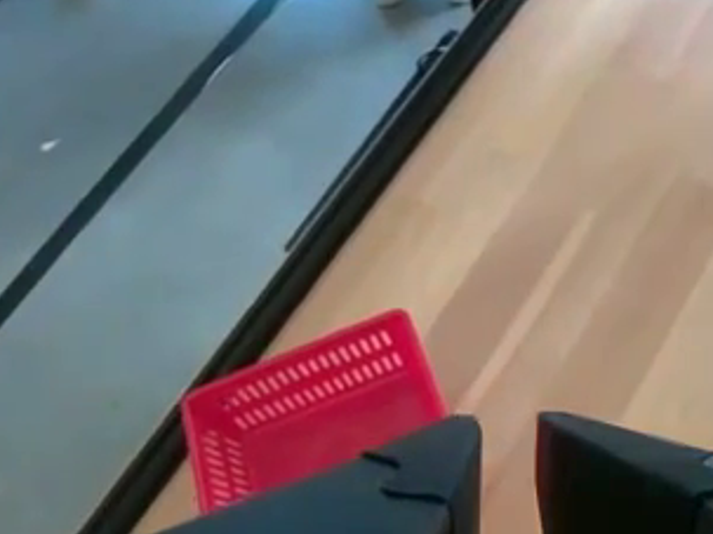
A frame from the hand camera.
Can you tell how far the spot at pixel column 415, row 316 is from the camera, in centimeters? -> 52.8 cm
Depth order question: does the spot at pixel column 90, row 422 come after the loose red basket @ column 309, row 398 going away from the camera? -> yes
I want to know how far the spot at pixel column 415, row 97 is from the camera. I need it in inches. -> 24.7 in
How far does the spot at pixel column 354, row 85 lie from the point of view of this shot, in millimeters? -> 1873 mm
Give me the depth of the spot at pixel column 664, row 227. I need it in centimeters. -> 50.6 cm
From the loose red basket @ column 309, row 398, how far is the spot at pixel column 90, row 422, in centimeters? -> 118.1 cm
